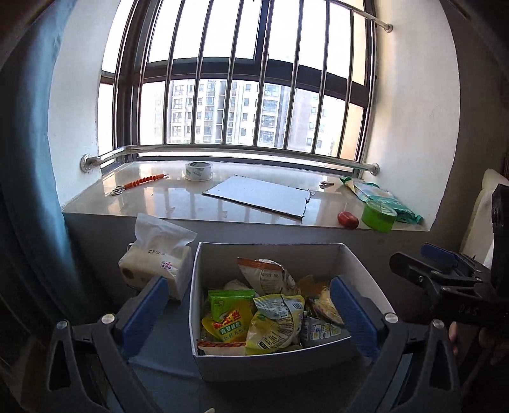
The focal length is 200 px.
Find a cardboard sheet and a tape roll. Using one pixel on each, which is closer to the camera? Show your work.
Cardboard sheet: pixel (261, 195), depth ≈ 54.2 cm
Tape roll: pixel (198, 171), depth ≈ 61.2 cm
Depths: 54.2 < 61.2
Closer: cardboard sheet
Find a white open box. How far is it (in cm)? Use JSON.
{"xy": [270, 247], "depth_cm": 35.0}
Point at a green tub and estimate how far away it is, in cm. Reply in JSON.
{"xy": [379, 216], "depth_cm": 43.0}
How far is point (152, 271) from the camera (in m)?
0.313
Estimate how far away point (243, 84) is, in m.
0.640
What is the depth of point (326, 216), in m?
0.482
